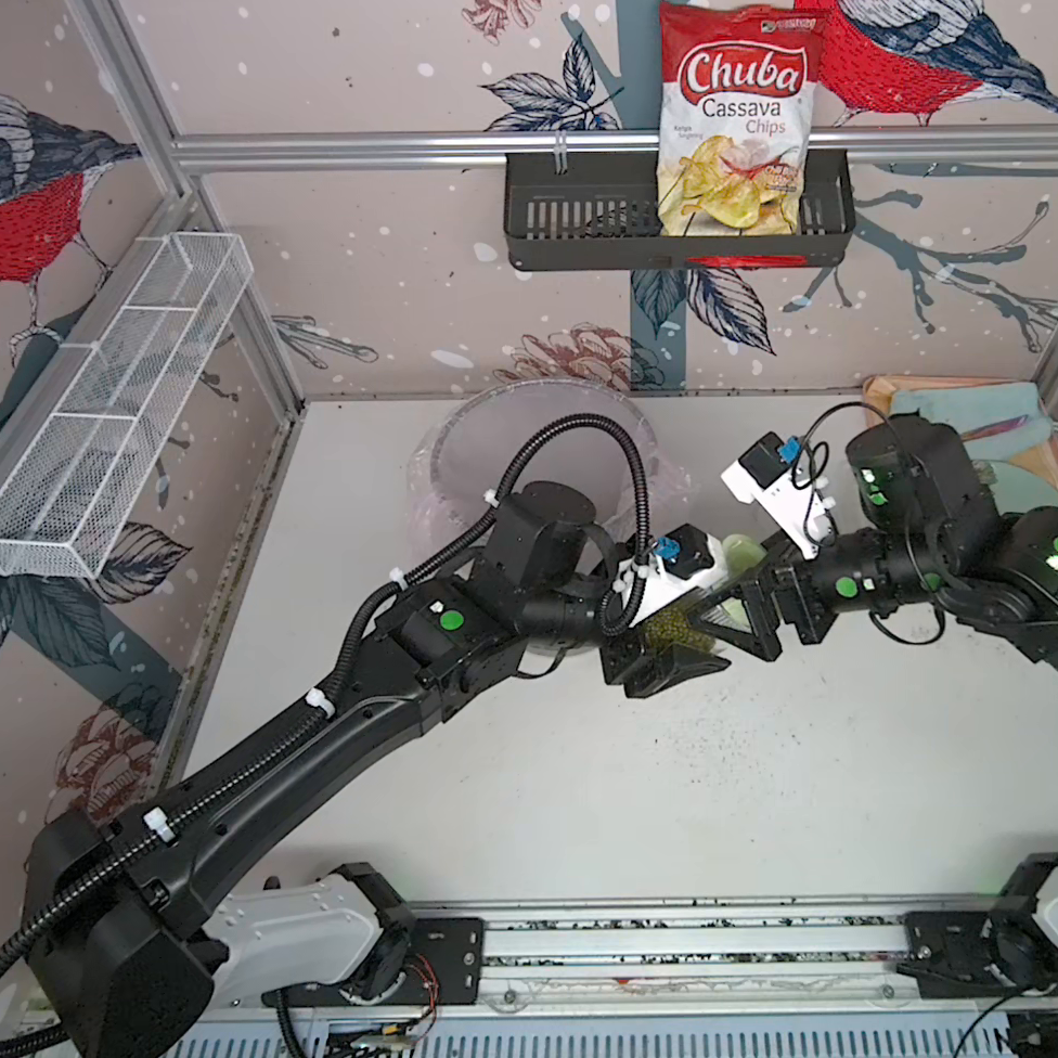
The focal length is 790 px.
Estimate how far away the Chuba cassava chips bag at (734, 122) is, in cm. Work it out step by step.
True size ≈ 17.6 cm
Endpoints: (655, 119), (812, 124)
Size in the image = √((812 − 655)² + (124 − 119)²) = 157 px
Distance = focal length × true size ÷ size in the image = 790 × 17.6 ÷ 157 = 88.6 cm
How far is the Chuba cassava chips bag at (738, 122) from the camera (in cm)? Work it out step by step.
True size ≈ 24.7 cm
Endpoints: (735, 238), (742, 6)
Size in the image = √((742 − 735)² + (238 − 6)²) = 232 px
Distance = focal length × true size ÷ size in the image = 790 × 24.7 ÷ 232 = 84.1 cm
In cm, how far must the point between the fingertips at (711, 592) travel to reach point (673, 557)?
8.9
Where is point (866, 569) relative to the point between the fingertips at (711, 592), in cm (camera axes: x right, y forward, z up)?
9.7, -10.2, 3.3
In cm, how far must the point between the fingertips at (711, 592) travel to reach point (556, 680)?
14.8
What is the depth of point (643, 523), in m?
0.58
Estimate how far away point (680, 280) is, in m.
1.15
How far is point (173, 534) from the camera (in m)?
0.98
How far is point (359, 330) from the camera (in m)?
1.19
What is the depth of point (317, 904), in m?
0.59
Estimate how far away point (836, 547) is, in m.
0.57
